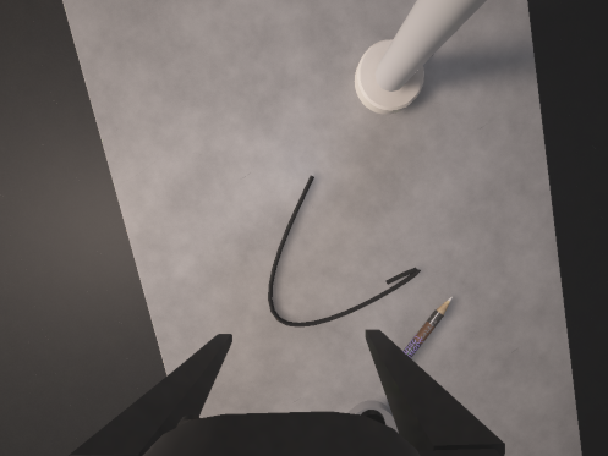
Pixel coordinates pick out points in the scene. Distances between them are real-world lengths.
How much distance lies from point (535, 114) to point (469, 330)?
33.0 cm

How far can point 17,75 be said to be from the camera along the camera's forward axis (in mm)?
1038

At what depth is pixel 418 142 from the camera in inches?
15.27

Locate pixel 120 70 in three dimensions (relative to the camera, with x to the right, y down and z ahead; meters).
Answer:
(-0.242, -0.209, 0.367)

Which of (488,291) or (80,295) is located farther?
(80,295)

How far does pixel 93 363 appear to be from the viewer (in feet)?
3.799

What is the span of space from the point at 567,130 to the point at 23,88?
2136mm

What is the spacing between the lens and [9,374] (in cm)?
115.2

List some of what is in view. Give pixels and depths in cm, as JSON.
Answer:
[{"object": "marker", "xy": [426, 329], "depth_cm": 40.2}]

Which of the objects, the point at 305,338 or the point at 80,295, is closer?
the point at 305,338

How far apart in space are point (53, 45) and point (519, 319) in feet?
5.320

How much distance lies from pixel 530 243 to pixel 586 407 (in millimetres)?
1498

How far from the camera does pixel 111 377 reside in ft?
3.826

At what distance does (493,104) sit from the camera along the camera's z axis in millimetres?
385

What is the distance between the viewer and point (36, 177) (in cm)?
107.7

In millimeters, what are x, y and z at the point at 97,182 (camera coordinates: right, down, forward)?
(-804, -177, 1086)

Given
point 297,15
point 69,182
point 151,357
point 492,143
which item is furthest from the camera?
point 151,357

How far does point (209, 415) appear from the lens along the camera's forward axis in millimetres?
420
